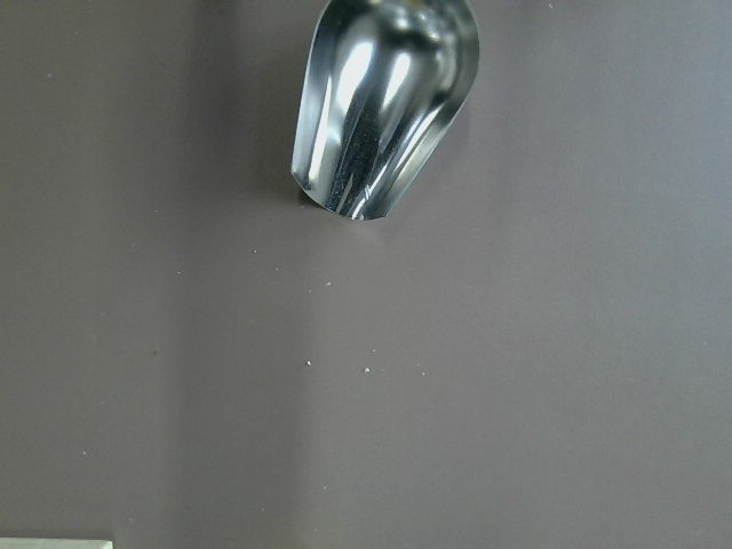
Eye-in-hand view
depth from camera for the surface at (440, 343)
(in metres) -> It's roughly 0.350 m from the lens.
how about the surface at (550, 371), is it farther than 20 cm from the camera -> yes
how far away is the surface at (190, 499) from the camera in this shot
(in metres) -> The depth is 0.366 m.
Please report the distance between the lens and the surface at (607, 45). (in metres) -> Around 0.333 m.
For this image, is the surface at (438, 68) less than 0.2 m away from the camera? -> no
